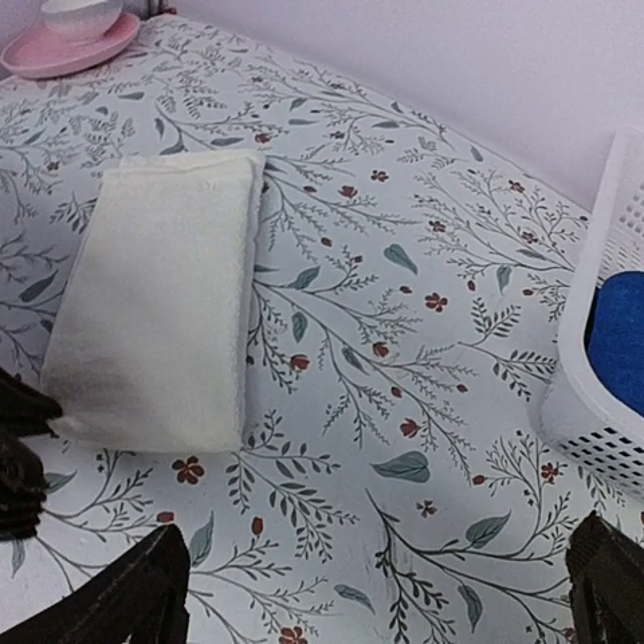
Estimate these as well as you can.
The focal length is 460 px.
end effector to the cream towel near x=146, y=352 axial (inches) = 6.4
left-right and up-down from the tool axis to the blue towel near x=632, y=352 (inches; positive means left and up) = [-6.4, -1.6]
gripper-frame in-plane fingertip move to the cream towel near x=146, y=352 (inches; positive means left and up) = [5.5, -1.6]
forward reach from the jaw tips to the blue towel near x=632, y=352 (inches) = 6.4
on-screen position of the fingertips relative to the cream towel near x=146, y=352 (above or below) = below
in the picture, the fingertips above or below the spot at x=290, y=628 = above
